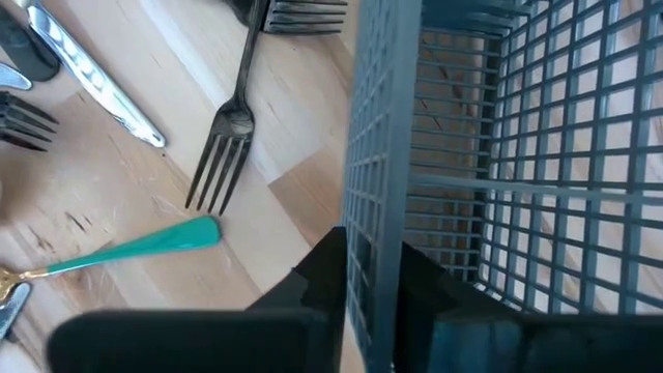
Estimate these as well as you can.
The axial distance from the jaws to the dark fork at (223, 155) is 10.1 centimetres.
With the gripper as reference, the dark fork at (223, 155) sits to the left.
